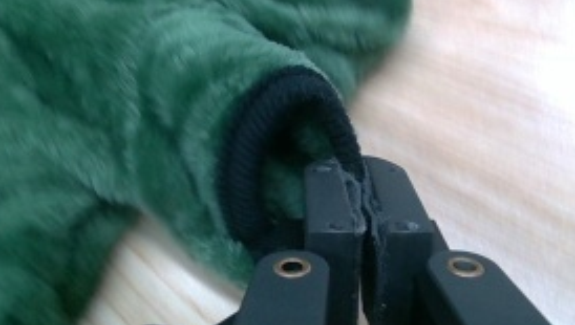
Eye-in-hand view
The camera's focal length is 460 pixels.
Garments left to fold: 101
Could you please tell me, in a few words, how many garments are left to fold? 101 garments
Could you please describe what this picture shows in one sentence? A black gripper is pinching the dark ribbed edge of a fuzzy green garment lying on a pale wooden surface.
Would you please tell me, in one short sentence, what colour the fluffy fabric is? The fluffy fabric is green.
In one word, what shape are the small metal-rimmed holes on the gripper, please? Round
How far is the surface at 238,217 to the ribbed cuff at pixel 290,143? approximately 2.1 cm
Can you tell if the surface at 238,36 is more than 20 cm away from the camera? (Y/N) N
Let me know the depth of the ribbed cuff at pixel 290,143. approximately 10.1 cm
